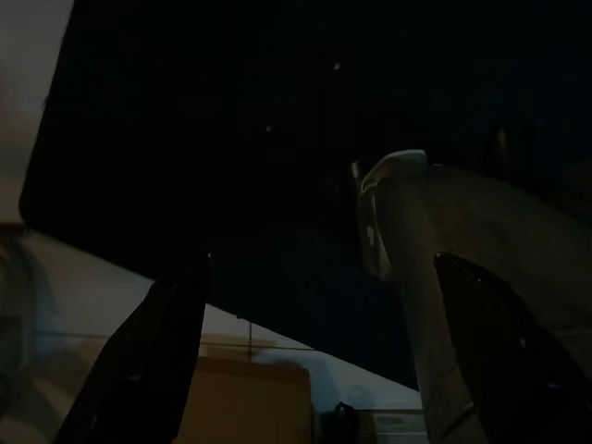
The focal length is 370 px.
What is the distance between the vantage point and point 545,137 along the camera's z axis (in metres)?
0.569

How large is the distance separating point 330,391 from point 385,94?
52.0 centimetres

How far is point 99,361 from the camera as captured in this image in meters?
0.072

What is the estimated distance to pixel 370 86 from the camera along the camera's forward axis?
22.12 inches

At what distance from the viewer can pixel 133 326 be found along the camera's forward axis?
0.074m

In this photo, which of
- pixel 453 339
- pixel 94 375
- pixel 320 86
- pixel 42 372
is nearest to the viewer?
pixel 94 375

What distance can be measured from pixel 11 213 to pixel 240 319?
440mm

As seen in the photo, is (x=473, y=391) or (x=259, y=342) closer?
(x=473, y=391)

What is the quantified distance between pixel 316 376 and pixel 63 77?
0.660m

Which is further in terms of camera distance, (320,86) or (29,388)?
(29,388)

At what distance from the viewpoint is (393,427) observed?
0.632 metres

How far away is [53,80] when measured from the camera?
0.580 metres

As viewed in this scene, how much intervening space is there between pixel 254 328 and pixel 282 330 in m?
0.049

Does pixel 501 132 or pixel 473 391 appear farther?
pixel 501 132

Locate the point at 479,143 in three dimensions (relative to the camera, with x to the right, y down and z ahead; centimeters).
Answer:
(28.9, -12.6, 57.7)

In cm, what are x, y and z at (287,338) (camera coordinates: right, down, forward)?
(-1.8, 20.3, 64.9)

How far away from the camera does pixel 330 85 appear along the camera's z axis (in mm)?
563

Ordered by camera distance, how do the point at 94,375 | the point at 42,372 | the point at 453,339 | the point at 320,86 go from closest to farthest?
the point at 94,375, the point at 453,339, the point at 320,86, the point at 42,372

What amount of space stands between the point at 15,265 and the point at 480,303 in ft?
2.448

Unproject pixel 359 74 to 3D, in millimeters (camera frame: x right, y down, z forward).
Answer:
(95, -229, 559)

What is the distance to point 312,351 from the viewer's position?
65.3 centimetres

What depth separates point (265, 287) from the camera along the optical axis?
629 millimetres

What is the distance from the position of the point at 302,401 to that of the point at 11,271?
52.8cm
